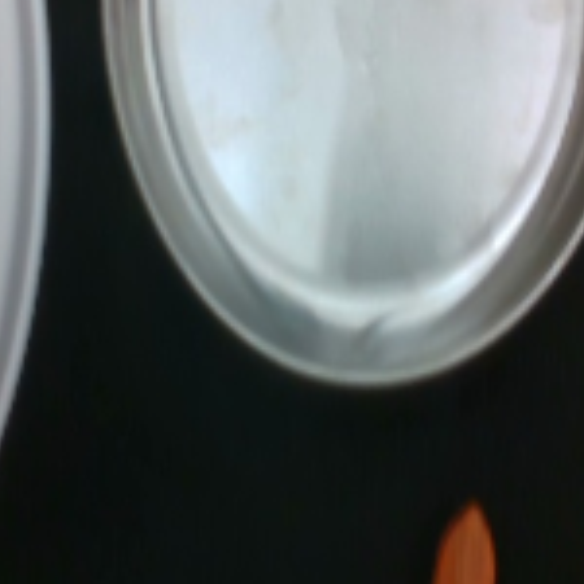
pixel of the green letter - green letter not visible
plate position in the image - 379,75
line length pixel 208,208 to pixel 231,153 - 1.4 cm
